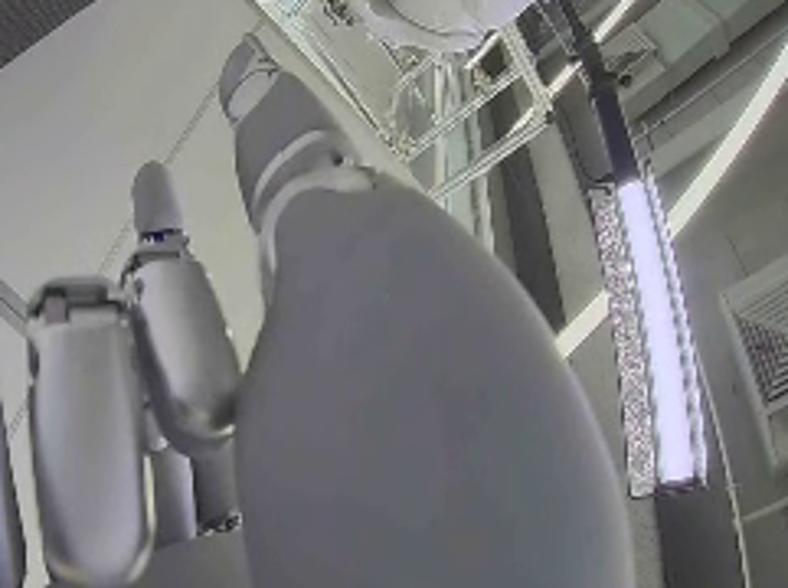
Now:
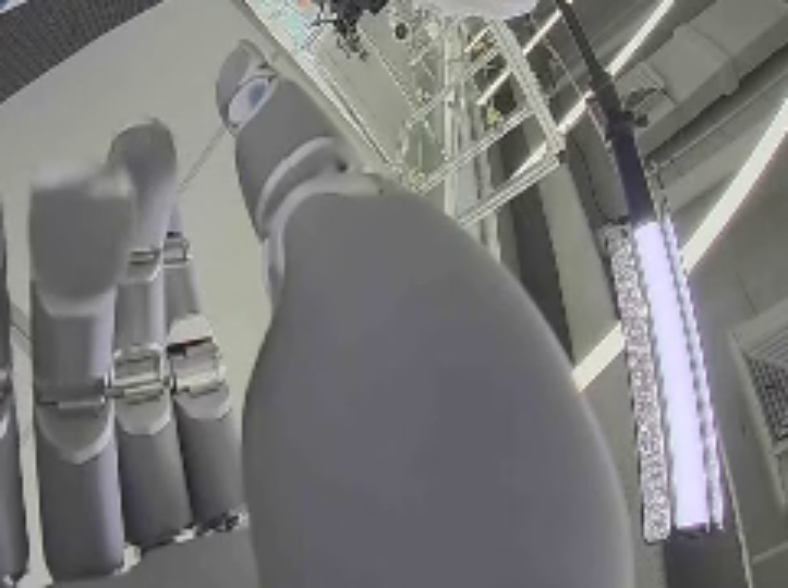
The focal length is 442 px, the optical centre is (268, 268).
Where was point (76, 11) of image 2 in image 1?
out of view
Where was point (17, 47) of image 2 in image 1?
out of view
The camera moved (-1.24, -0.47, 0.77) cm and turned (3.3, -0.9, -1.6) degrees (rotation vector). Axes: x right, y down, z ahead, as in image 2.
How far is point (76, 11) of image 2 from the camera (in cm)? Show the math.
Same point in image 1: out of view, so can't triangulate
Depth ≈ 39.6 cm
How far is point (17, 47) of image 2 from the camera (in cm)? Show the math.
Same point in image 1: out of view, so can't triangulate
Depth ≈ 33.9 cm
